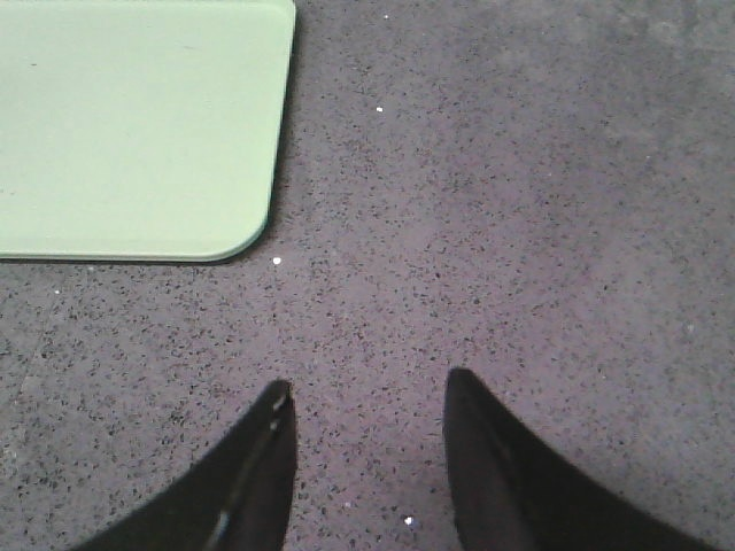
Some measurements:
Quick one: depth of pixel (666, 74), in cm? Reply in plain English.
Looking through the camera, pixel (666, 74) is about 42.4 cm away.
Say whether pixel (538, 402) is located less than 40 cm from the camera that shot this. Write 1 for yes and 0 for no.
1
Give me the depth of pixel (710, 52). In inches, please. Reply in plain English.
The range from the camera to pixel (710, 52) is 17.2 in.
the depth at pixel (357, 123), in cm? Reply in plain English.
Pixel (357, 123) lies at roughly 39.7 cm from the camera.
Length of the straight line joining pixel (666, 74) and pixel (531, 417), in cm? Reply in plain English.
The distance from pixel (666, 74) to pixel (531, 417) is 29.7 cm.
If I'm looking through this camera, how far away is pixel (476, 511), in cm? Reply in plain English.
Pixel (476, 511) has a depth from the camera of 8.9 cm.
